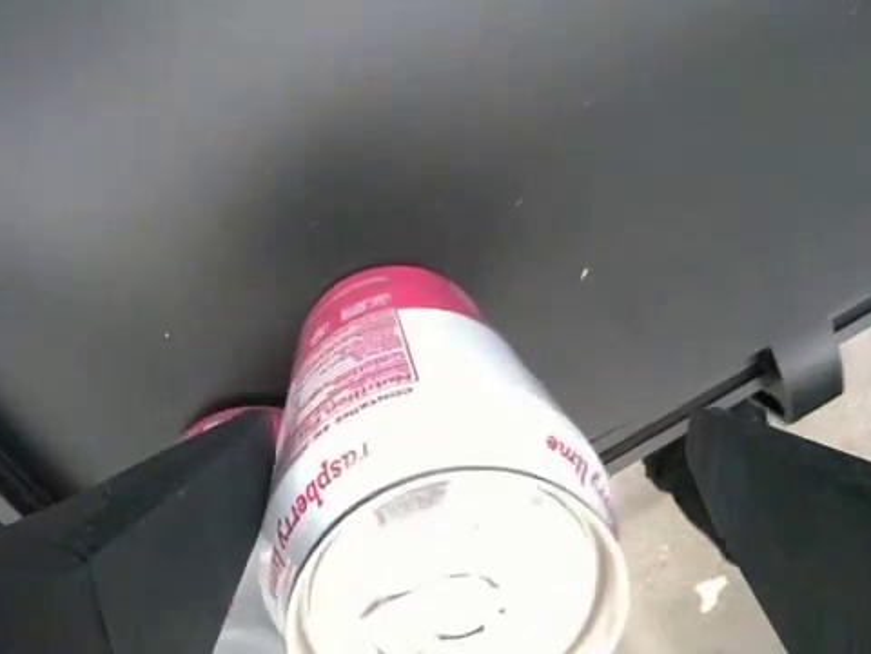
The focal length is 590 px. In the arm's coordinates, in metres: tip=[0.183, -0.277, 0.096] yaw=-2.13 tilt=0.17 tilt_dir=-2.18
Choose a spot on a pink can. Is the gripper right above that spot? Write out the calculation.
Pink can: at (421, 493)
Spot straight below the gripper: (480, 435)
Gap right in the image ≈ -0.014 m
Gap up in the image ≈ 0.003 m
Image right, in the arm's axes = (cos(yaw), sin(yaw)) = (cos(-2.13), sin(-2.13)) = (-0.531, -0.848)
Image up, in the arm's axes = (-sin(yaw), cos(yaw)) = (0.848, -0.531)
Move = gap right × image right + gap up × image up = -0.014 × (-0.531, -0.848) + 0.003 × (0.848, -0.531) = (0.010, 0.010) m
New position = tip + move = (0.183, -0.277) + (0.010, 0.010) = (0.193, -0.267) m
Distance to move = √(0.010² + 0.010²) = 0.014 m
Lined up (within 0.02 m)? 0.014 < 0.02, so yes
